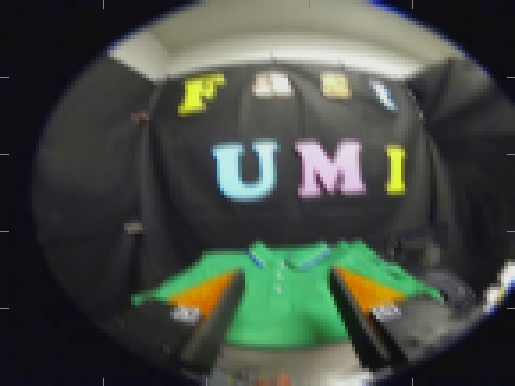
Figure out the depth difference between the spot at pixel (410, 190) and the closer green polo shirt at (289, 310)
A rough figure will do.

Around 568 mm deeper.

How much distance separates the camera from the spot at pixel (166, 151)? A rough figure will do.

I'd estimate 877 mm.

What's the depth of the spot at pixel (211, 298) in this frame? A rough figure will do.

I'd say 94 mm.

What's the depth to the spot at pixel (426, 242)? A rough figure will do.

Maybe 344 mm.

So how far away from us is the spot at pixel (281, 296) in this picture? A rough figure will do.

Close to 206 mm.

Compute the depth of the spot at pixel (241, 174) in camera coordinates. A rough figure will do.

It's roughly 851 mm from the lens.

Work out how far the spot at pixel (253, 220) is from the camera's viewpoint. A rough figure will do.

Maybe 854 mm.

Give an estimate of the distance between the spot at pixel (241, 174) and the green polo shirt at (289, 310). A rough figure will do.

About 742 mm, straight-line.

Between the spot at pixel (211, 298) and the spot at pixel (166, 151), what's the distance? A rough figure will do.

The distance is about 985 mm.

